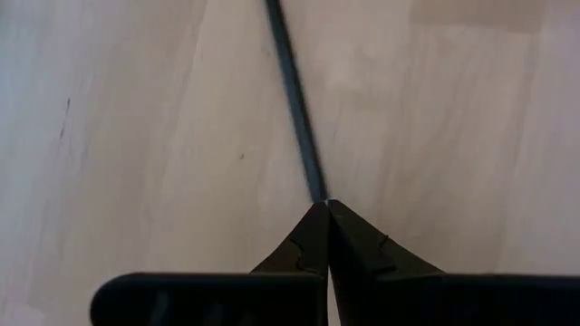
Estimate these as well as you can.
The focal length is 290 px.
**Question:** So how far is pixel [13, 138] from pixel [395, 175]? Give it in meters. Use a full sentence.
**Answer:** Pixel [13, 138] and pixel [395, 175] are 0.183 metres apart.

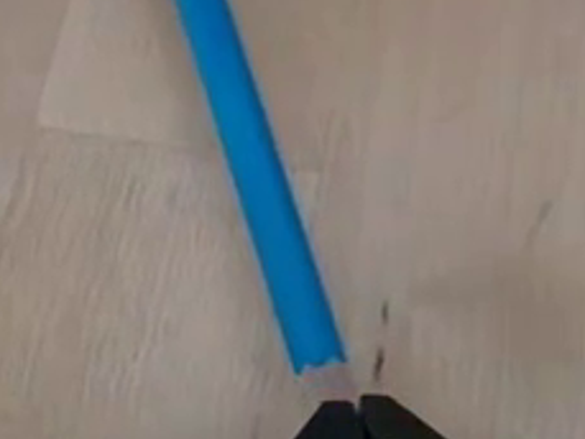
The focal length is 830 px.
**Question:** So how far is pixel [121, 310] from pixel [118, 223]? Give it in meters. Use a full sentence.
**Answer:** Pixel [121, 310] and pixel [118, 223] are 0.013 metres apart.

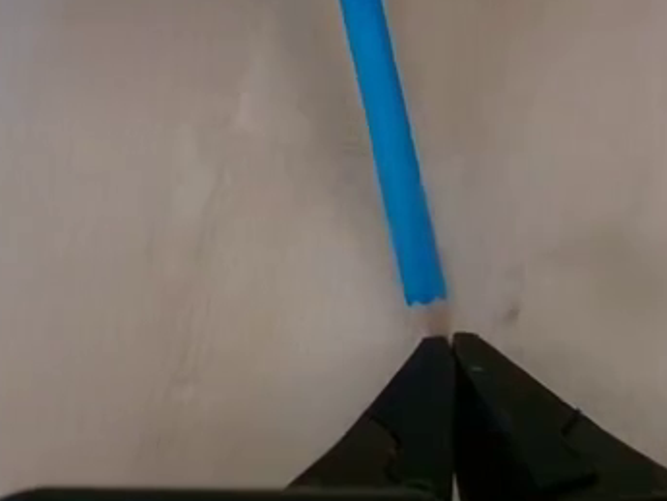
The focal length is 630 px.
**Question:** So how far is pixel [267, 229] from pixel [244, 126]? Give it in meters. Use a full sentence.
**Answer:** Pixel [267, 229] and pixel [244, 126] are 0.022 metres apart.

